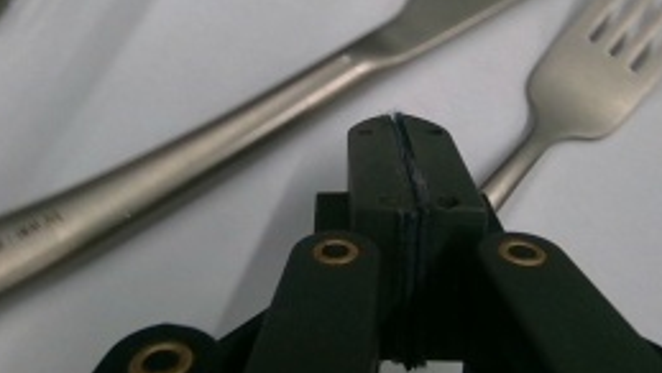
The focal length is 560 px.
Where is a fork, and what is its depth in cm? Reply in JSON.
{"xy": [607, 60], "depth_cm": 13.2}
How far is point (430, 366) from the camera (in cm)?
9.1
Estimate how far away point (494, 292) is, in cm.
6.3
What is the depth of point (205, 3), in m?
0.135
